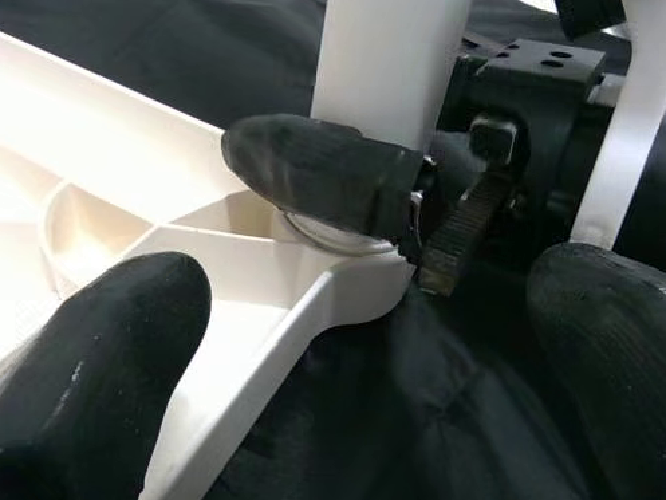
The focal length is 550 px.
Could you estimate how far the spot at pixel column 361, row 365 is from the camera?
[A] 186 millimeters
[B] 101 millimeters
A
Find the distance between the spot at pixel column 433, row 479 and the camera.
[A] 344 millimeters
[B] 159 millimeters
[C] 34 millimeters
[D] 74 millimeters
B
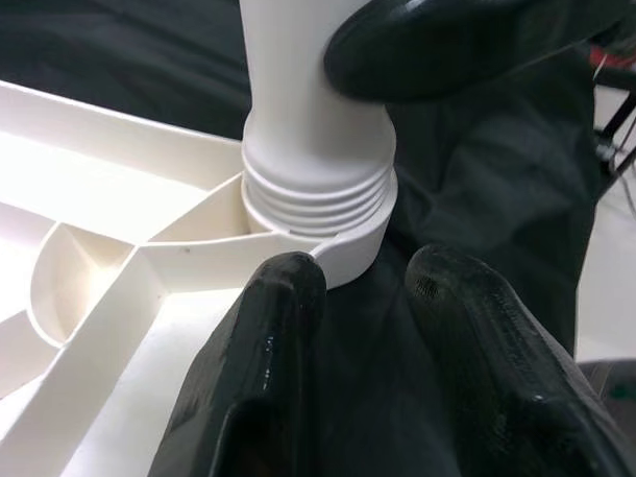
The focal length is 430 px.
Could you estimate how far the spot at pixel column 244, row 145 is from the camera?
[A] 1102 millimeters
[B] 552 millimeters
[C] 138 millimeters
[D] 276 millimeters
C
Find the distance between the spot at pixel column 14, row 443 and the camera.
[A] 55 millimeters
[B] 111 millimeters
B
